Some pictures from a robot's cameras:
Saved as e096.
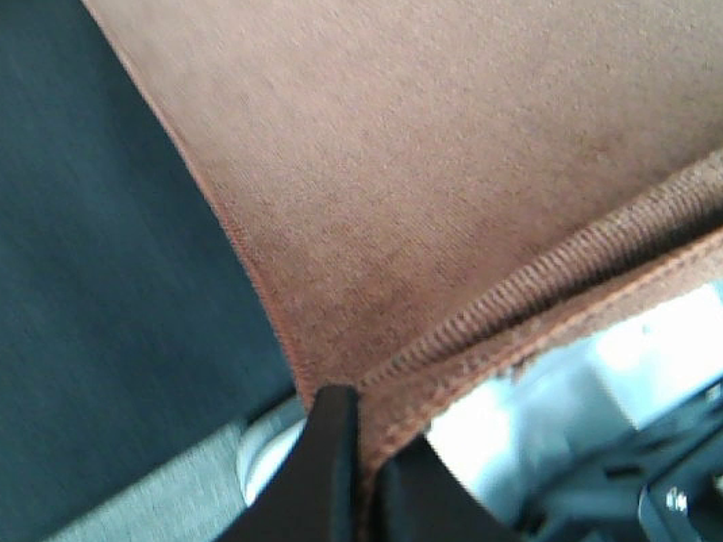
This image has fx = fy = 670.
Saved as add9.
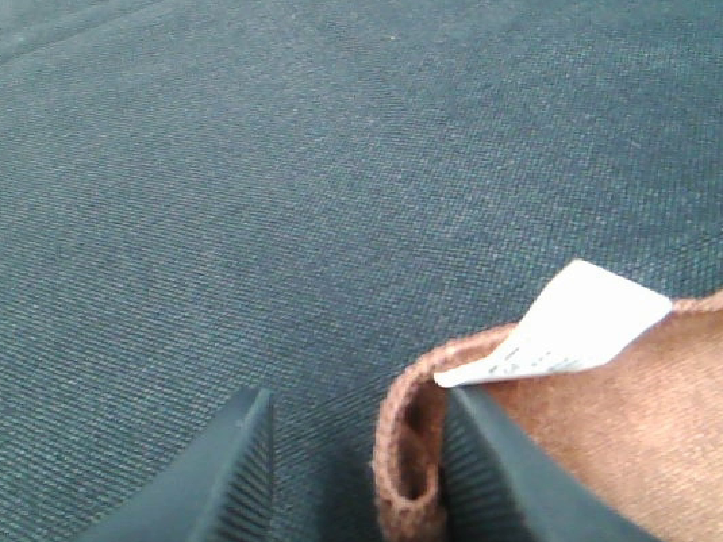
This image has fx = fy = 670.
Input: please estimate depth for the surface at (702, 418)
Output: 15.1 cm
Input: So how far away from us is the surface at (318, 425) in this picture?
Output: 17.1 cm
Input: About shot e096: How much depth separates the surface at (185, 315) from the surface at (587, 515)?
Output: 6.9 cm
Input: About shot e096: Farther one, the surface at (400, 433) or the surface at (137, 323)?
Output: the surface at (137, 323)
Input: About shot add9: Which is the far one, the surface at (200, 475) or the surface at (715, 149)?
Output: the surface at (715, 149)
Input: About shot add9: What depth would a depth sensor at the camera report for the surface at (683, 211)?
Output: 18.9 cm
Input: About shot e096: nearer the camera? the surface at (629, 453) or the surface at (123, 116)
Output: the surface at (123, 116)
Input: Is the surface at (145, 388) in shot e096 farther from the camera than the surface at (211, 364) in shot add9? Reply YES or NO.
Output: YES
